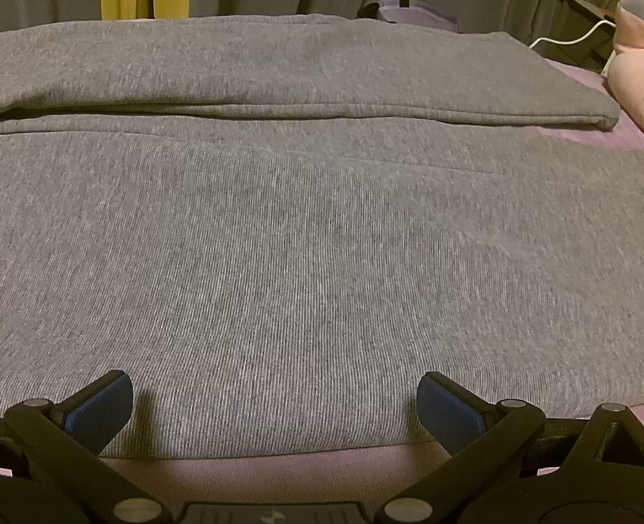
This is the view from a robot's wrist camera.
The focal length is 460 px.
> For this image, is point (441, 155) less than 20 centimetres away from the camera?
No
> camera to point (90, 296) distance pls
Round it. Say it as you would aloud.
Nineteen centimetres
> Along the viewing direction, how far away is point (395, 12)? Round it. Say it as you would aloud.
One hundred fifteen centimetres
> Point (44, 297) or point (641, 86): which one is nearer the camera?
Point (44, 297)
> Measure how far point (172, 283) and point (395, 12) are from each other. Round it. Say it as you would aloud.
One hundred twenty-one centimetres
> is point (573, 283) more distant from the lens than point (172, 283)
Yes
